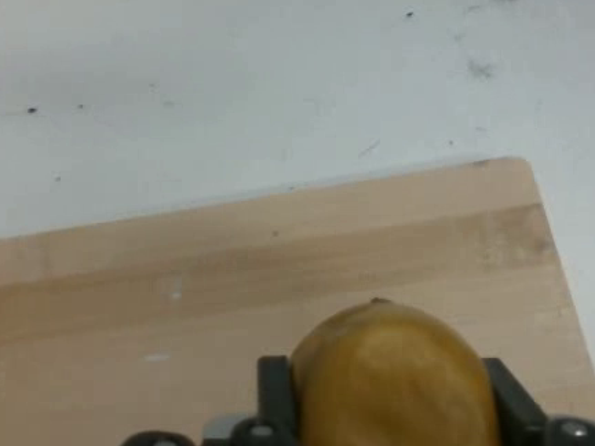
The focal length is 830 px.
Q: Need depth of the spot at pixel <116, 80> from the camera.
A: About 349 millimeters.
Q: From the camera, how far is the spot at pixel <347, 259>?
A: Estimated at 311 millimeters.
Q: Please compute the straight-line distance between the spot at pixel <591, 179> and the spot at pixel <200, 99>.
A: Just about 158 millimeters.
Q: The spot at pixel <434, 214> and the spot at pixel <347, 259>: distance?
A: About 37 millimeters, straight-line.
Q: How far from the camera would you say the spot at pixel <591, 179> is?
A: Its depth is about 331 millimeters.
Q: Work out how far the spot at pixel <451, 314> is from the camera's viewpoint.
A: Roughly 301 millimeters.
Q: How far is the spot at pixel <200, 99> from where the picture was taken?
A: Roughly 346 millimeters.
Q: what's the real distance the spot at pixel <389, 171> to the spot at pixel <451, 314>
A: approx 65 millimeters
